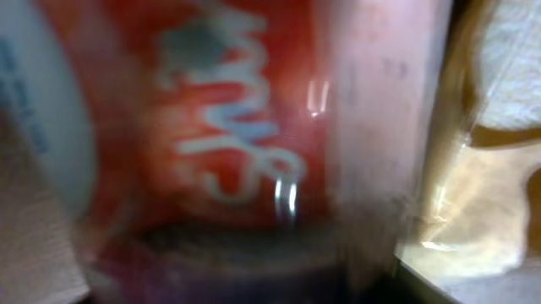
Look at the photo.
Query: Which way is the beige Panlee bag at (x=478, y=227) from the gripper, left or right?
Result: right
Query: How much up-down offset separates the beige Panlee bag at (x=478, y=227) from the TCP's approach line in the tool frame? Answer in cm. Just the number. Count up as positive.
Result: 1.3
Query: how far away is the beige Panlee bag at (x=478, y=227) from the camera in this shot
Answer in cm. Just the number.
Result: 8.7
